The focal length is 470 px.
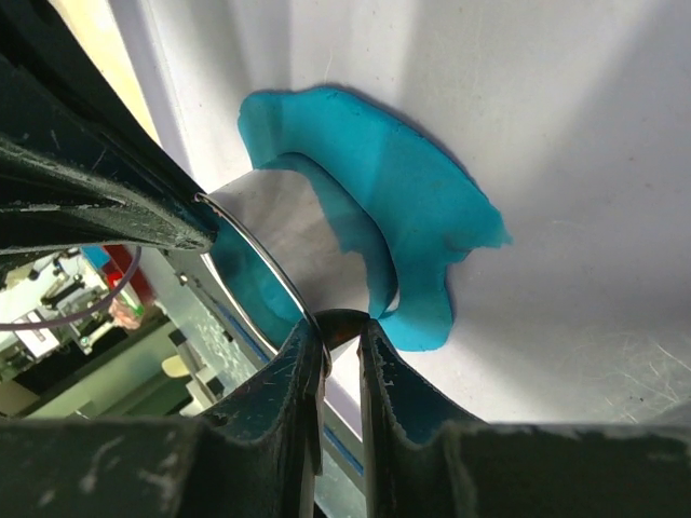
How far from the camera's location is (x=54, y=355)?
3831 mm

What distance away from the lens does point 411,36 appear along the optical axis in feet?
0.29

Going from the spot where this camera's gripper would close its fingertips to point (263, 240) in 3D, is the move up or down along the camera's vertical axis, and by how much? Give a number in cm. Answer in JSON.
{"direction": "up", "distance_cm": 2.7}

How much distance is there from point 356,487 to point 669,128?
0.41 m

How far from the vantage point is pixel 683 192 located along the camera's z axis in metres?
0.07

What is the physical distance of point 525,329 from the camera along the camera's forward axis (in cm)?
11.4

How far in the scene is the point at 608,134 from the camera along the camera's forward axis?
0.233ft

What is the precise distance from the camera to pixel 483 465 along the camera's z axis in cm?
3.2

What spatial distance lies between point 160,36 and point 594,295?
179 mm

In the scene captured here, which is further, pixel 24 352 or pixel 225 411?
pixel 24 352

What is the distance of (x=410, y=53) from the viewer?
0.09 meters

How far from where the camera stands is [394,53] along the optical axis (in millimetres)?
96

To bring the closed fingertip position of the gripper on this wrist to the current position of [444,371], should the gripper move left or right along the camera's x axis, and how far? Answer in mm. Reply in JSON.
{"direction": "right", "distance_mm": 35}

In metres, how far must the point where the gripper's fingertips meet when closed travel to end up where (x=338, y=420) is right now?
0.21

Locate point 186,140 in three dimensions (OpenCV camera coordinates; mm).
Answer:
(-77, -58, 229)

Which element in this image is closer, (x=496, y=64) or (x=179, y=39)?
(x=496, y=64)

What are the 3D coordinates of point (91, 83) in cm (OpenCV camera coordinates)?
(-6.3, -4.4, 11.7)

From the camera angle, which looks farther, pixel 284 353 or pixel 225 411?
pixel 284 353

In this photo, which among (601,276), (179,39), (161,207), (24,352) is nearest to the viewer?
(601,276)

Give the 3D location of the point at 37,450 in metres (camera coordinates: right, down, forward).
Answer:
(-0.022, 0.013, 0.033)

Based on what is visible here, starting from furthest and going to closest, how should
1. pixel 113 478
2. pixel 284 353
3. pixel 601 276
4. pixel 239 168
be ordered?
pixel 239 168
pixel 284 353
pixel 601 276
pixel 113 478

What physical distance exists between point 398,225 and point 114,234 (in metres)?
0.09

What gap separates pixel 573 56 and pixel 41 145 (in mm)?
106

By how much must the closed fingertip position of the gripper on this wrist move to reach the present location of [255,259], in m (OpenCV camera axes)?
(-0.031, -0.021, 0.017)

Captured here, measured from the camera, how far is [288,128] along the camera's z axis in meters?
0.14

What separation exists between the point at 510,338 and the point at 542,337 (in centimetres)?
1.2

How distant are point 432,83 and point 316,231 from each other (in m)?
0.05
